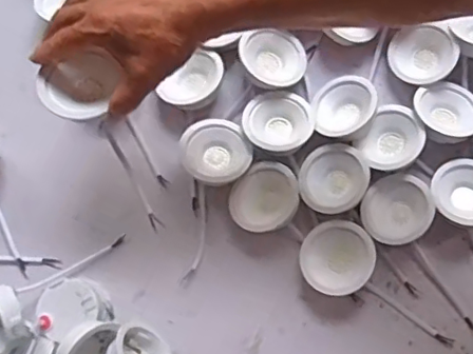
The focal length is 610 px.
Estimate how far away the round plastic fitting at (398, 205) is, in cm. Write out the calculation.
Edges: (359, 209), (435, 209)
Actual size ≈ 7.6 cm
Apparent size = 435 - 359 = 76 px
Depth = focal length · actual size / apparent size = 610 · 7.6 / 76 = 61.0 cm
